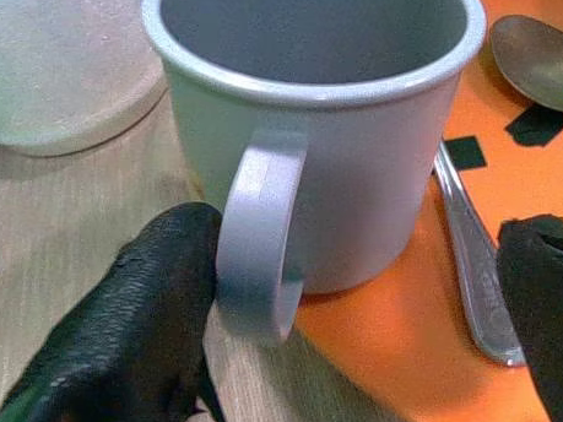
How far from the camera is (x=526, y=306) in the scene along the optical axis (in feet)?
0.283

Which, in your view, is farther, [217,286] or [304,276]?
[304,276]

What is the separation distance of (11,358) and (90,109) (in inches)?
4.21

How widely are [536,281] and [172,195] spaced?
157mm

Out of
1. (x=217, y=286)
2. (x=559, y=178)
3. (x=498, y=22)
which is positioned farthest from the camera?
(x=498, y=22)

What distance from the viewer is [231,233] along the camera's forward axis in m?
0.088

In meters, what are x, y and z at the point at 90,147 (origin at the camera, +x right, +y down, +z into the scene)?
(-0.090, -0.030, 0.242)

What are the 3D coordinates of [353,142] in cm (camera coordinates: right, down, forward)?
(1.5, -1.4, 10.3)

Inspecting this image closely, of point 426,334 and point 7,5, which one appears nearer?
point 426,334

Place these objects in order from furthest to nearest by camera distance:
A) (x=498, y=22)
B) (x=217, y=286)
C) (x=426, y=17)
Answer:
(x=498, y=22) > (x=426, y=17) > (x=217, y=286)

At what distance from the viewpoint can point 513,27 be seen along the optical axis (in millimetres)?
218

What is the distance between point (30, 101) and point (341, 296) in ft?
0.511

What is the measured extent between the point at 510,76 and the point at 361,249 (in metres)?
0.120

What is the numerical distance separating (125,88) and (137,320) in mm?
190

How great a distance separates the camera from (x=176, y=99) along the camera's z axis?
118 mm

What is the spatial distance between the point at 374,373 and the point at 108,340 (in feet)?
0.313

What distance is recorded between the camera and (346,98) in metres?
0.095

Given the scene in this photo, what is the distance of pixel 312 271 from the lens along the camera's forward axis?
0.470ft

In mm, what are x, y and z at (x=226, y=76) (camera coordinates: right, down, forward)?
(-11, -27, 98)

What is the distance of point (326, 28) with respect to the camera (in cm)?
15.6

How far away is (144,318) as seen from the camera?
0.219ft

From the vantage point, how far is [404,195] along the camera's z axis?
12.8 centimetres

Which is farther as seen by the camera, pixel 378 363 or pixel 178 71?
pixel 378 363
